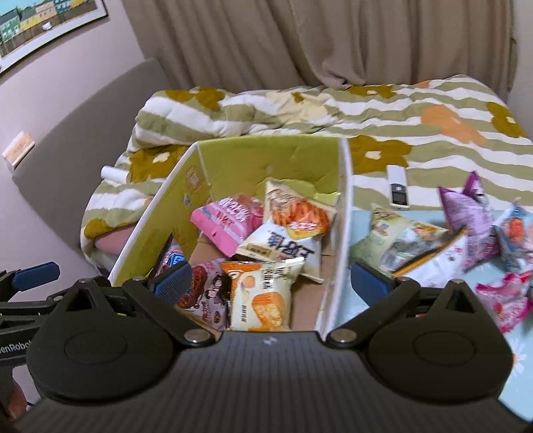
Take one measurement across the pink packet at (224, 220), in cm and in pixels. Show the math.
Actual size ~ 8.5 cm
Endpoints: (208, 237), (248, 197)
Apparent size = sqrt((248 - 208)**2 + (237 - 197)**2) = 57 px
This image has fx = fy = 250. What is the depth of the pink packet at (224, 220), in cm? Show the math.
Depth = focal length * actual size / apparent size = 250 * 8.5 / 57 = 37.3 cm
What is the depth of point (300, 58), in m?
1.175
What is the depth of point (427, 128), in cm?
73.4
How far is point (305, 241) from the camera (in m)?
0.313
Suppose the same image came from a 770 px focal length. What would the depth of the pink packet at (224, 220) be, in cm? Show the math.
Depth = focal length * actual size / apparent size = 770 * 8.5 / 57 = 114.8 cm
